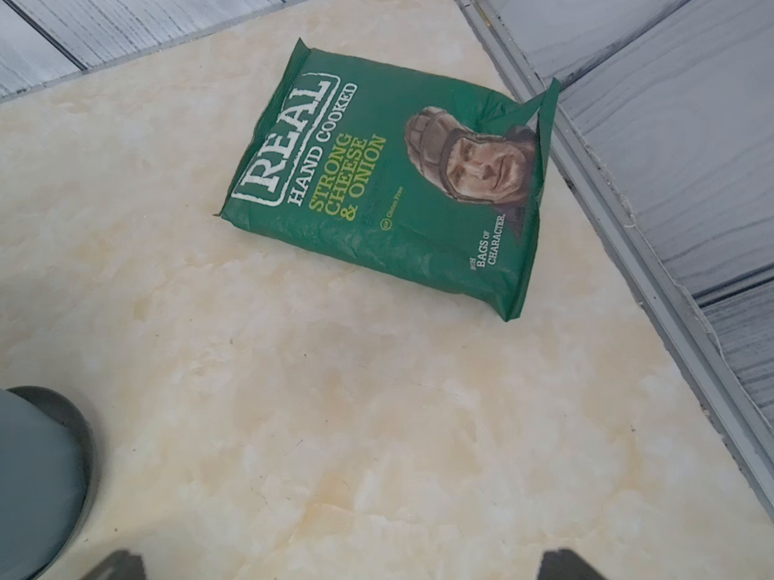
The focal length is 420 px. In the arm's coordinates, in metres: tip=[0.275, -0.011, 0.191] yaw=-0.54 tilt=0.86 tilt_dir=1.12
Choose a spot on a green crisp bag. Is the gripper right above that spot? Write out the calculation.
Green crisp bag: pixel (391, 170)
Going straight down, the gripper lands at: (373, 513)
Offset right in the picture ≈ 0.020 m
Offset up in the picture ≈ 0.228 m
Picture right, in the arm's axes = (cos(yaw), sin(yaw)) = (cos(-0.54), sin(-0.54)) = (0.858, -0.514)
Picture up, in the arm's axes = (-sin(yaw), cos(yaw)) = (0.514, 0.858)
Move = offset right × picture right + offset up × picture up = 0.020 × (0.858, -0.514) + 0.228 × (0.514, 0.858) = (0.134, 0.185) m
New position = tip + move = (0.275, -0.011) + (0.134, 0.185) = (0.409, 0.174) m
Length of the move = √(0.134² + 0.185²) = 0.228 m
Lined up (within 0.02 m)? 0.228 ≥ 0.02, so no
